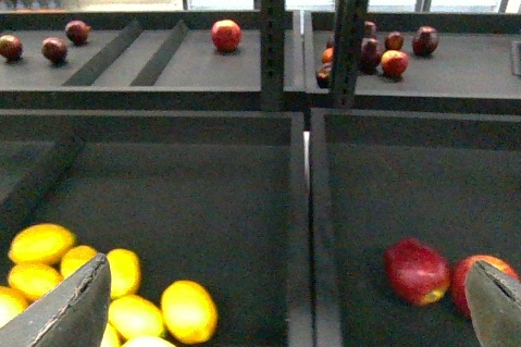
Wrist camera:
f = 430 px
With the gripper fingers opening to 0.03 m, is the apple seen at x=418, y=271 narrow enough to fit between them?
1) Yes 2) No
2) No
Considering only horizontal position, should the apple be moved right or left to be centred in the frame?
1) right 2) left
2) left
